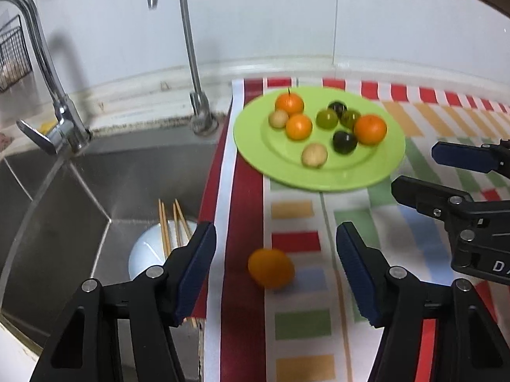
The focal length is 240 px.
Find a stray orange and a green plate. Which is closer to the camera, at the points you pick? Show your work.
Stray orange: at (271, 267), depth ≈ 16.1 cm
Green plate: at (380, 169), depth ≈ 24.0 cm
Compare the depths: 16.1 < 24.0
Closer: stray orange
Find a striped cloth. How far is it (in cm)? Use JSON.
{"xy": [298, 321], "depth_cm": 14.8}
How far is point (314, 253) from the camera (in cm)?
19.0
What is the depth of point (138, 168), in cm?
35.8
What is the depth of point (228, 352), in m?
0.130
